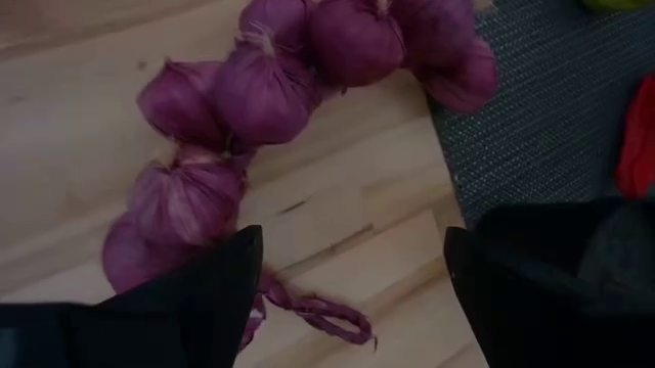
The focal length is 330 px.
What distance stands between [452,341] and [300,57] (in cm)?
26.6

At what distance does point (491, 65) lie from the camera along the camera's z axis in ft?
0.69

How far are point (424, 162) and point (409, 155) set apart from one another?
1.4cm

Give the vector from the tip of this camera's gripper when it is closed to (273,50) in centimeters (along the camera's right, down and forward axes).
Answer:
(-3.5, -7.9, 3.6)

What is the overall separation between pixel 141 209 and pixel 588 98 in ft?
1.25

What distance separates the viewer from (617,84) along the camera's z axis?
0.32m

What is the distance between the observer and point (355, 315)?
0.24 metres

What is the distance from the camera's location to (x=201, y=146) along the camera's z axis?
161 millimetres

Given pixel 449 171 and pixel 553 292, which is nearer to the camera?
pixel 553 292

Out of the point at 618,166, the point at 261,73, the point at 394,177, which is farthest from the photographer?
the point at 618,166

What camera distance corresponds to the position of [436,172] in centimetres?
26.2

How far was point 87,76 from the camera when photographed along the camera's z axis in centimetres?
18.0

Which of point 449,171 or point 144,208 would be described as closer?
point 144,208

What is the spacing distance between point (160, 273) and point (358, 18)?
0.15m

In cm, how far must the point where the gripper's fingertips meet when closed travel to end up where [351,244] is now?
13.7

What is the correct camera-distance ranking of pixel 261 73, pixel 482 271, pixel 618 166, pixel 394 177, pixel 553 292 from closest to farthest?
1. pixel 553 292
2. pixel 482 271
3. pixel 261 73
4. pixel 394 177
5. pixel 618 166

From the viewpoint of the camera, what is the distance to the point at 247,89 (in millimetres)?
138

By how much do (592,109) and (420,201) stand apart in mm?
207

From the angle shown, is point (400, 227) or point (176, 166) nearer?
point (176, 166)

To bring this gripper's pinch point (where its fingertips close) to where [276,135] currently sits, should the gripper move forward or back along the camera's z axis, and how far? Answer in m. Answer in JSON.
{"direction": "forward", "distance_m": 0.039}

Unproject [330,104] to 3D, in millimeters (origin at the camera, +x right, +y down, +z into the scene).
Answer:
(0, -57, 228)

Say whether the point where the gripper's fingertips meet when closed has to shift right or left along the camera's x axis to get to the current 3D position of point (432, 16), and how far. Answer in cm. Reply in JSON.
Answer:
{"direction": "right", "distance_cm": 4.4}

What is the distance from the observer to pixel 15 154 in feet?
0.57

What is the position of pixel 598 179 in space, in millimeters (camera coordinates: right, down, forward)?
(269, -8, 328)

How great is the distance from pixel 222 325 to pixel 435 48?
17.7cm

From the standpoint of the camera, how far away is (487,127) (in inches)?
10.80

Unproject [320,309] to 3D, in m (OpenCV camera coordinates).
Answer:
(-0.006, 0.085, 0.229)
